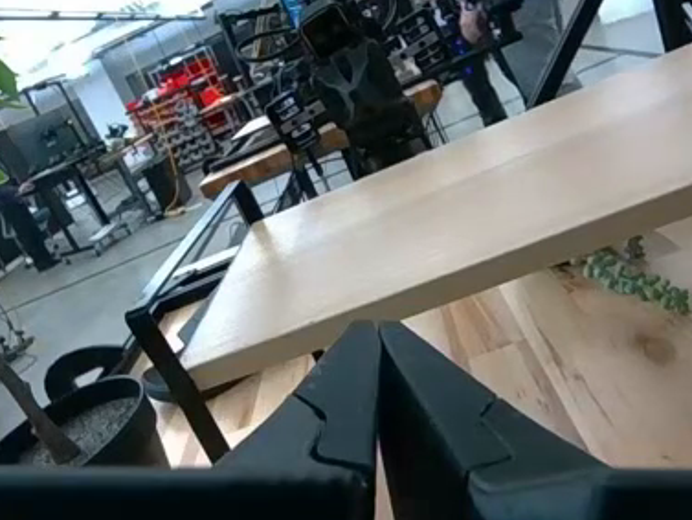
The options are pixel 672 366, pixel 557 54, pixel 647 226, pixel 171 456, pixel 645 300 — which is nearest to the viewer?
pixel 647 226

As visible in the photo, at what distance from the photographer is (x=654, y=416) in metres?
0.326

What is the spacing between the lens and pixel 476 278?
238mm

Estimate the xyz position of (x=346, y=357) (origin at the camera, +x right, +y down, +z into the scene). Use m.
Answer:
(0.000, 0.014, 0.087)

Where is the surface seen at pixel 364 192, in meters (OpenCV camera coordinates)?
(0.012, -0.045, 0.397)

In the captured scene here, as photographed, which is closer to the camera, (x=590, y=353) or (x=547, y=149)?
(x=547, y=149)

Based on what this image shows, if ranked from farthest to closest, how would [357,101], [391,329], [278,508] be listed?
[357,101] > [391,329] > [278,508]

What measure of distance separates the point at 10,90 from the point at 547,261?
0.254 metres

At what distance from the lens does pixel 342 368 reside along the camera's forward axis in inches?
3.26

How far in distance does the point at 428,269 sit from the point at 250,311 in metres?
0.088

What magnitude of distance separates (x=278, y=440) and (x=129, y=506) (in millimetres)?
29

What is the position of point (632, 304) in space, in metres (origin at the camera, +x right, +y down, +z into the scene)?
(0.200, 0.031, 0.420)

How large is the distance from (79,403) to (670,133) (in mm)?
404

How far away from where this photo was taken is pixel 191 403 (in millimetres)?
252

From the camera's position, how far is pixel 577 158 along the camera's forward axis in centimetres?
29.8

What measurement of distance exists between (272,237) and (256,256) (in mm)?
25

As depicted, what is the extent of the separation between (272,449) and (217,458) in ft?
0.710

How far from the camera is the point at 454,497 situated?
0.211 feet

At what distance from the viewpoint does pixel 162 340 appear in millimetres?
241

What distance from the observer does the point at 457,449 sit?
0.064 m

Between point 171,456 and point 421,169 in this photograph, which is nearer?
point 421,169

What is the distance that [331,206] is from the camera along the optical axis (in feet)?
1.288
